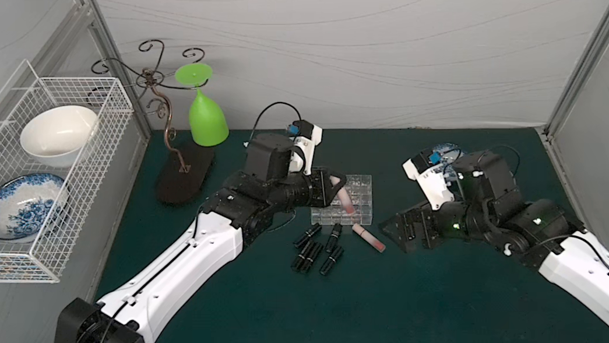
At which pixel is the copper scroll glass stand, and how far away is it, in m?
(183, 178), 1.114 m
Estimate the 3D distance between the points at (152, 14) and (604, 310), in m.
1.023
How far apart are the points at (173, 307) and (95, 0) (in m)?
0.792
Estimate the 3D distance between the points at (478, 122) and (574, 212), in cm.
37.0
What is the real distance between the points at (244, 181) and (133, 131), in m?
0.753
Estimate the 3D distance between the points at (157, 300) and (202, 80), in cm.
52.2
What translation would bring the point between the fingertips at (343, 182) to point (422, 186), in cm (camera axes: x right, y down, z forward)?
12.2, 0.2, -12.9
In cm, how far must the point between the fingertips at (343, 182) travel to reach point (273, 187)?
17.9
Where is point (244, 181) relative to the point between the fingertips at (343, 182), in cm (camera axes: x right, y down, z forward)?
-14.9, -0.6, -17.1
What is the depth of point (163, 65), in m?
0.919
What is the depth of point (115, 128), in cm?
76.4
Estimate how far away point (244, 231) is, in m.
0.567
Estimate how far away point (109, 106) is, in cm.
73.5
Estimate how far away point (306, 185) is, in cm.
70.3
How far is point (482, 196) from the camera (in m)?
0.575
